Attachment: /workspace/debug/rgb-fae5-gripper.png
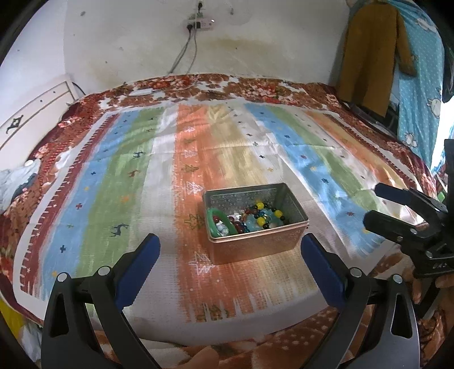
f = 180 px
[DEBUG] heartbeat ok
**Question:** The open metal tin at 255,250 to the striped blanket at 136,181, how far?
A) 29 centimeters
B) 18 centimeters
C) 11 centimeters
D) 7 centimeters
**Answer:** A) 29 centimeters

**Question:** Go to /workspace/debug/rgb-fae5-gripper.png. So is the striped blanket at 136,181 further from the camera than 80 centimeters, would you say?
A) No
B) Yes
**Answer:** A) No

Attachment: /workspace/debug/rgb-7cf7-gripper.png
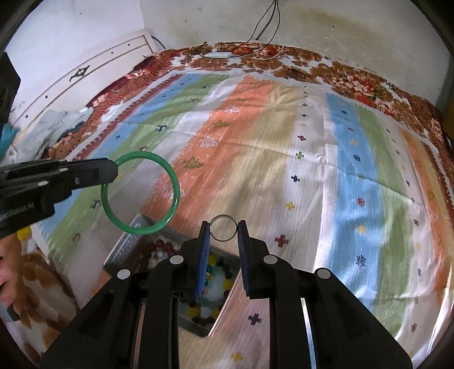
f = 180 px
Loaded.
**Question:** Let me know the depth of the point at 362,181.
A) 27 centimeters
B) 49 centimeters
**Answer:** A) 27 centimeters

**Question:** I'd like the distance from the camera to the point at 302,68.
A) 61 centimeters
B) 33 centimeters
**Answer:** A) 61 centimeters

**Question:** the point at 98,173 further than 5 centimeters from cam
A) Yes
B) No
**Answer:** A) Yes

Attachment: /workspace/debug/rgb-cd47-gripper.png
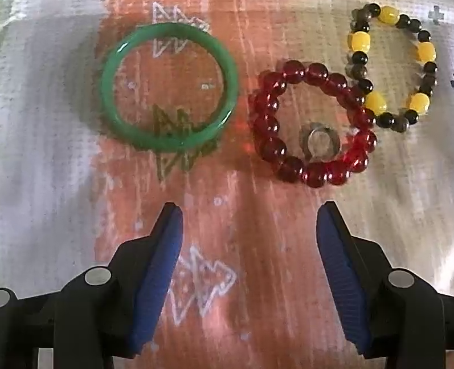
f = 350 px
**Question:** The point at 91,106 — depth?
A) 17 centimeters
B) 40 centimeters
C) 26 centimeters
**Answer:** A) 17 centimeters

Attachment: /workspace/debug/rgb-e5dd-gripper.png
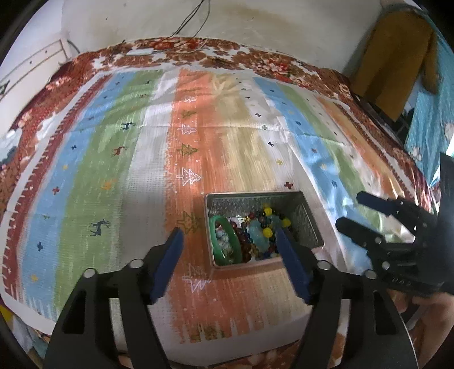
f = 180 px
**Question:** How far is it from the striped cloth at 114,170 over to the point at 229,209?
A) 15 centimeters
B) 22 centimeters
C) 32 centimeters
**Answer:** B) 22 centimeters

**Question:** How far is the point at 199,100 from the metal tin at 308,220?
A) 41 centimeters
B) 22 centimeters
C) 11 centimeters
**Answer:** A) 41 centimeters

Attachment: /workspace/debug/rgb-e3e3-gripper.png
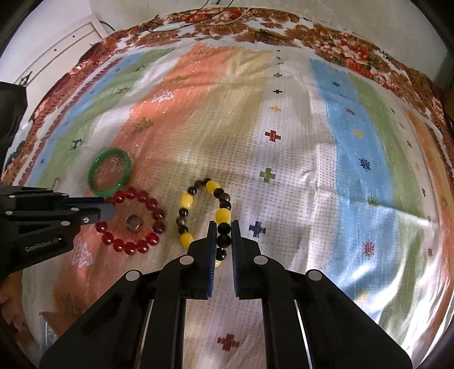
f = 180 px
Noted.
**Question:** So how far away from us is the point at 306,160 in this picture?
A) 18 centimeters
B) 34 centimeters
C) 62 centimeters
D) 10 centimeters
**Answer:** A) 18 centimeters

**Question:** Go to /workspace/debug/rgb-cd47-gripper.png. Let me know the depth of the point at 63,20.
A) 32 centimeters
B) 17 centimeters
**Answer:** B) 17 centimeters

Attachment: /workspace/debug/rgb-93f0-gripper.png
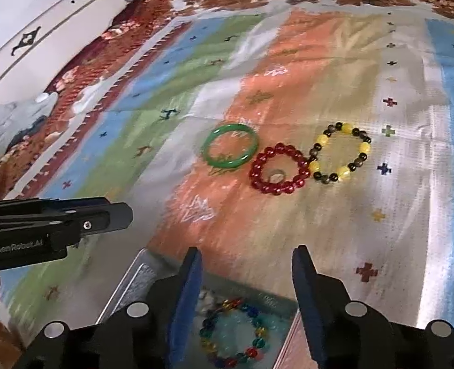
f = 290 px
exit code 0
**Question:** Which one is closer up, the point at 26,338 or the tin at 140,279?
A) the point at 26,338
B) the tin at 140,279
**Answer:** B) the tin at 140,279

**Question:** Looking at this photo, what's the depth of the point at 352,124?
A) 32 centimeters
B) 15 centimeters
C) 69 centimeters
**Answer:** A) 32 centimeters

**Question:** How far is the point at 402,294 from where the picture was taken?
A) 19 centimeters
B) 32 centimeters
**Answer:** A) 19 centimeters

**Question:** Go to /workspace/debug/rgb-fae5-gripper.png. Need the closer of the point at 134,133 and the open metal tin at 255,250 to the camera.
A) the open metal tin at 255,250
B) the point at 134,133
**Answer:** A) the open metal tin at 255,250

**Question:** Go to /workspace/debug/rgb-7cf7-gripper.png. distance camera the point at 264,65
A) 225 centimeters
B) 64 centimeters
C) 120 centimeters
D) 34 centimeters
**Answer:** B) 64 centimeters

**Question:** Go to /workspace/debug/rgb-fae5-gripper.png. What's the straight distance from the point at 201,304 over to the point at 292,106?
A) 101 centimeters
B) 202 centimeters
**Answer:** A) 101 centimeters

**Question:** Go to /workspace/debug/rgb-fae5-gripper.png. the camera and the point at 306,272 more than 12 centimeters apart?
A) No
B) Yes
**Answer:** B) Yes

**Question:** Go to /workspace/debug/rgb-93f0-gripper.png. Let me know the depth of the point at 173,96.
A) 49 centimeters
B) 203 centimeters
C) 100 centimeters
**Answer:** A) 49 centimeters

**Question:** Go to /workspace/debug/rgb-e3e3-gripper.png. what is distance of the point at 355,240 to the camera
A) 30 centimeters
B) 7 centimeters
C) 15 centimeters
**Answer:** C) 15 centimeters

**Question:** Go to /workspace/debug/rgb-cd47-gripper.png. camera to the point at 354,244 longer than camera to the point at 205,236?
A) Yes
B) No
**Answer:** B) No

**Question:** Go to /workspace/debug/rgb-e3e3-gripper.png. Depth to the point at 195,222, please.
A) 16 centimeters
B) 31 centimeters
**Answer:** A) 16 centimeters

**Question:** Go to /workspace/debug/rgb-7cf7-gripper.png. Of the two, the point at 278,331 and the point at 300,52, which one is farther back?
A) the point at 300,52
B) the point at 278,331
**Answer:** A) the point at 300,52

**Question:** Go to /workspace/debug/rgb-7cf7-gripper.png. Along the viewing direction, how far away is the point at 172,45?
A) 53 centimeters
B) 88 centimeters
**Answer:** B) 88 centimeters

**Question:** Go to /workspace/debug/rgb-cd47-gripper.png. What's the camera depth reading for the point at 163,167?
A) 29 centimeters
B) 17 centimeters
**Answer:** B) 17 centimeters

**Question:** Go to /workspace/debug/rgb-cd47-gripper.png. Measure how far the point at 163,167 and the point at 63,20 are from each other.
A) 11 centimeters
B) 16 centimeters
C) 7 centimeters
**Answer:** A) 11 centimeters

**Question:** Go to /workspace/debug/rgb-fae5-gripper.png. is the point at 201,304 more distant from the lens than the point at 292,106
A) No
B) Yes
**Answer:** A) No

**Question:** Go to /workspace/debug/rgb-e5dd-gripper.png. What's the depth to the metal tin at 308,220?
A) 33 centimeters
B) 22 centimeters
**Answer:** B) 22 centimeters

